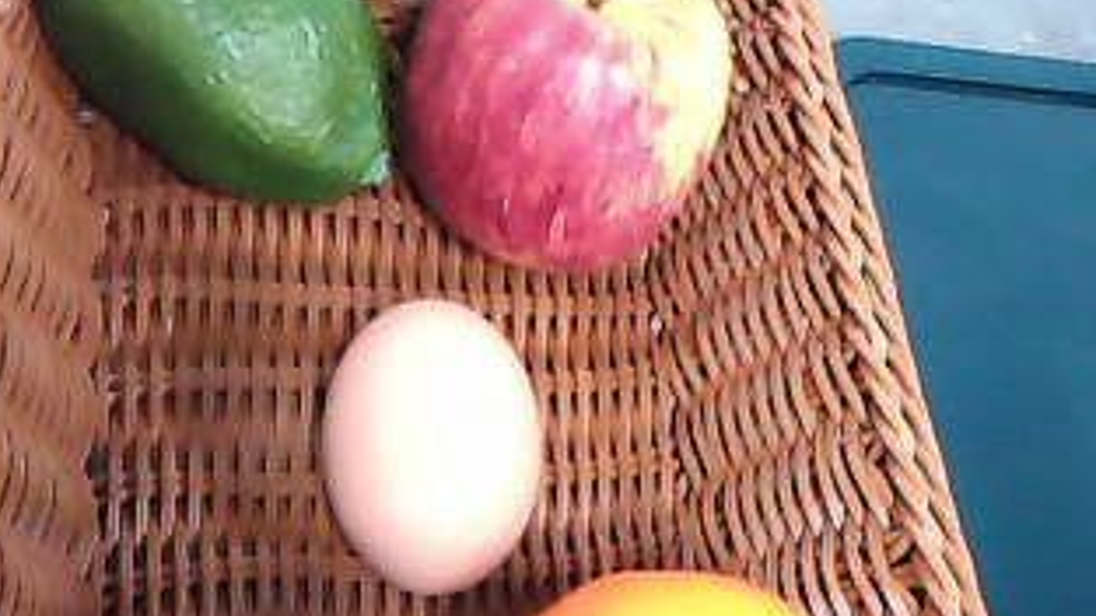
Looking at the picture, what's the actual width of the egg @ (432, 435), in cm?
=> ~4.3 centimeters.
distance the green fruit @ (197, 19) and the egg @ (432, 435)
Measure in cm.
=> ~9.7 centimeters.
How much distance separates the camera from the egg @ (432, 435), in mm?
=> ~310 millimeters.
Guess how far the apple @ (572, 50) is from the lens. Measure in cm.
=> ~32.6 centimeters.
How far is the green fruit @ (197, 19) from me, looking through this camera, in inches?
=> ~12.6 inches.
